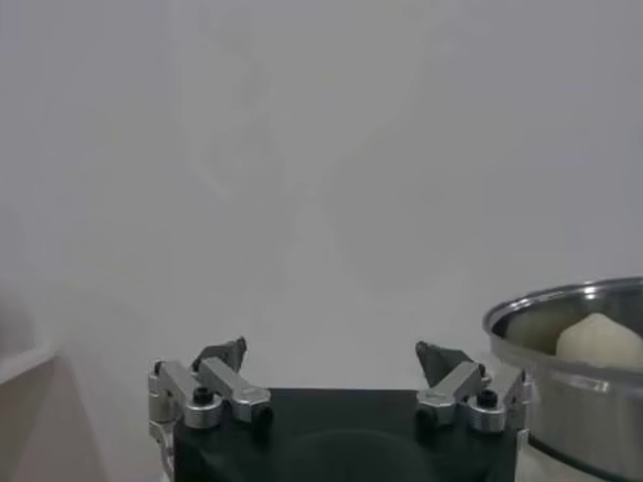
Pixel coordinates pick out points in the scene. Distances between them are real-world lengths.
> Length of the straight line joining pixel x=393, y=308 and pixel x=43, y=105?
approx 62.8 cm
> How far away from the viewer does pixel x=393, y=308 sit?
That's 67.1 cm.
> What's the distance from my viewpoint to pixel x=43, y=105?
66.3 cm from the camera.
